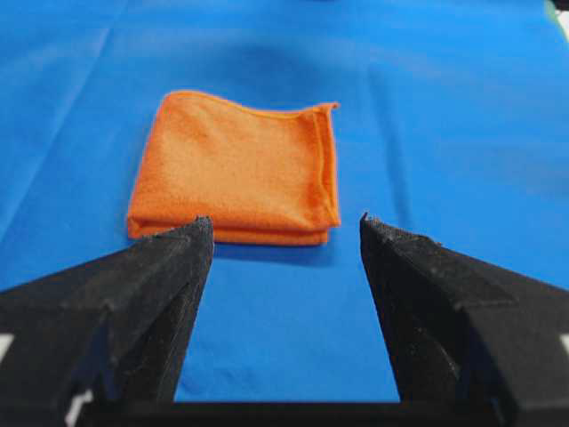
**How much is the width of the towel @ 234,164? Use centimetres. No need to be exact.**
About 15 cm

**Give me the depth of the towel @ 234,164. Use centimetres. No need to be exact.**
About 44 cm

